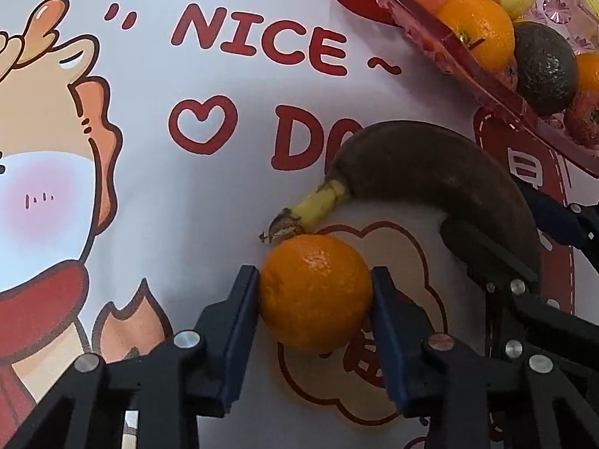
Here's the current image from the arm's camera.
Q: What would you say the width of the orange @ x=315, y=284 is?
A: Approximately 36mm.
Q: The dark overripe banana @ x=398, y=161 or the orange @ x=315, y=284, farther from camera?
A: The dark overripe banana.
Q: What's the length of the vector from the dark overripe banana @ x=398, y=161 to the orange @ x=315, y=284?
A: Approximately 63mm.
